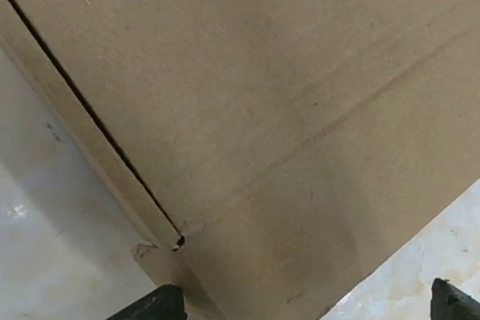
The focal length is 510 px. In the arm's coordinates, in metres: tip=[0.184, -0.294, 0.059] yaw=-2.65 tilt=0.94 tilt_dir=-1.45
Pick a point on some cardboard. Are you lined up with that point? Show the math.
Cardboard: at (285, 91)
Spot straight below the gripper: (304, 296)
Error right in the picture ≈ -0.009 m
Error up in the picture ≈ 0.057 m
Picture right, in the arm's axes = (cos(yaw), sin(yaw)) = (cos(-2.65), sin(-2.65)) = (-0.882, -0.472)
Picture up, in the arm's axes = (-sin(yaw), cos(yaw)) = (0.472, -0.882)
Move = error right · picture right + error up · picture up = -0.009 · (-0.882, -0.472) + 0.057 · (0.472, -0.882) = (0.035, -0.046) m
Goal = tip + move = (0.184, -0.294) + (0.035, -0.046) = (0.219, -0.340) m
Distance to move = √(0.035² + (-0.046)²) = 0.058 m
Lined up (within 0.02 m)? 0.058 ≥ 0.02, so no
